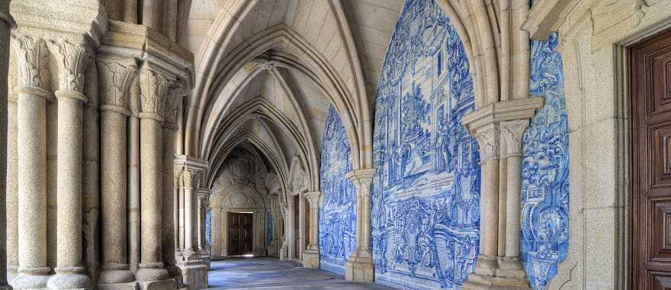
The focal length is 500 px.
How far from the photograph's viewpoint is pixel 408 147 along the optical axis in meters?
7.85

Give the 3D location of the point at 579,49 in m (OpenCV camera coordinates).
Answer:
(1.87, -0.74, 3.84)

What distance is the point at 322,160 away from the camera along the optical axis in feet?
45.6

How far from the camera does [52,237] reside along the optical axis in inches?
111

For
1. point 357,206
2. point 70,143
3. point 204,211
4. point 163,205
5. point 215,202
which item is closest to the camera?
point 70,143

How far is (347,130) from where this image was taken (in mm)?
10102

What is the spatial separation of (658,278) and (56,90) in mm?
3776

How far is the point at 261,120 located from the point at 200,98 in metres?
6.76

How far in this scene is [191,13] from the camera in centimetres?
811

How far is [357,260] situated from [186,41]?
504 cm

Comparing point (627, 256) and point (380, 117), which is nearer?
point (627, 256)

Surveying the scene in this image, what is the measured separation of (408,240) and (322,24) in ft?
13.9

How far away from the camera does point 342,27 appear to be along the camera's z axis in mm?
8789

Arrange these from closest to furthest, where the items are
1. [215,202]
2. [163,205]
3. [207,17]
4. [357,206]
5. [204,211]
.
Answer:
[163,205], [207,17], [357,206], [204,211], [215,202]

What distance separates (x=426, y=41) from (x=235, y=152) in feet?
50.6

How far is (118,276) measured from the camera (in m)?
3.02

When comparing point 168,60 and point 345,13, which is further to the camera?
point 345,13

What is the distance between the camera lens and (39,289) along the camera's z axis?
2.67 m

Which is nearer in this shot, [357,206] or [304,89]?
[357,206]

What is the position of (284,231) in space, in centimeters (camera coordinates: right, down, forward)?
(-213, 359, 2073)

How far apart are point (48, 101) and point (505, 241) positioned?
4.15 m

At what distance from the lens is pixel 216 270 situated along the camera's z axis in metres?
13.5

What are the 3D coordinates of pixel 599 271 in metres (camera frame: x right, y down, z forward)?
(1.84, 0.88, 3.49)
